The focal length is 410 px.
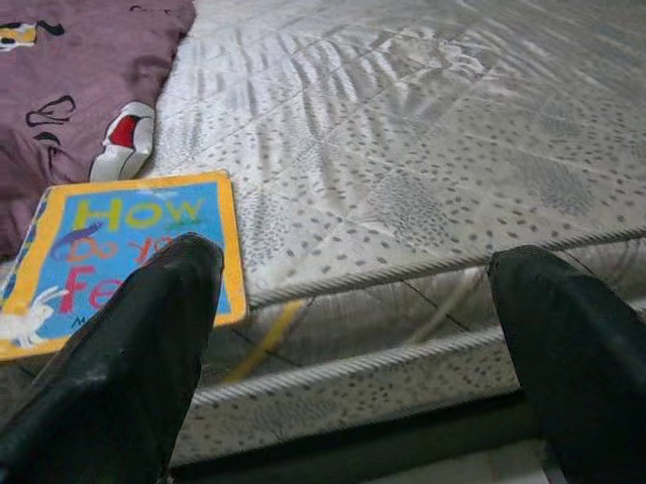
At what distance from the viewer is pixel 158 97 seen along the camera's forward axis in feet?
1.790

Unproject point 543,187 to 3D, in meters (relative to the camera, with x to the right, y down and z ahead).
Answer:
(0.213, -0.049, 0.401)

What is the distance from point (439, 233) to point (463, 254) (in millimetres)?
29

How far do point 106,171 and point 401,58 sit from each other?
0.462 meters

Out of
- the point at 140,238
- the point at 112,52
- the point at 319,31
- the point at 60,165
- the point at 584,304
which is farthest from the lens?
the point at 319,31

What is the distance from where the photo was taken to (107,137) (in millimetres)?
419

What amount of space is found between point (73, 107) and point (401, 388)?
1.515 ft

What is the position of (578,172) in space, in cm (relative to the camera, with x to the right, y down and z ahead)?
(25.8, -6.5, 41.7)

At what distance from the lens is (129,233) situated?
1.111ft

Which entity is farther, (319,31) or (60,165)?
(319,31)

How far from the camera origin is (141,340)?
0.062 m

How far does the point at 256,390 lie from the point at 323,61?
50.1 centimetres

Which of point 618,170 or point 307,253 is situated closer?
point 307,253

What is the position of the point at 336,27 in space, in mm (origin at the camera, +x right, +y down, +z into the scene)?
(23, -378, 743)

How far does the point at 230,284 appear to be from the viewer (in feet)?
0.988

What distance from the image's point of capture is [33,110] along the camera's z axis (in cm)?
46.2

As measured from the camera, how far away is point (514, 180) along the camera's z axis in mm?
408

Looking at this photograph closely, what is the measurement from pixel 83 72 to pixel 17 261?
0.332 m

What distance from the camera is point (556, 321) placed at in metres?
0.075

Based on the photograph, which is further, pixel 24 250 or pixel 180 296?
pixel 24 250

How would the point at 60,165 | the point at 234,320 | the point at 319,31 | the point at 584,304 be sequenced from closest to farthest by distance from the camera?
the point at 584,304 → the point at 234,320 → the point at 60,165 → the point at 319,31

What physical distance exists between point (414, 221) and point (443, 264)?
0.055 meters

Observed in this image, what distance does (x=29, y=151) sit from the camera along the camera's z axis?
1.229 feet
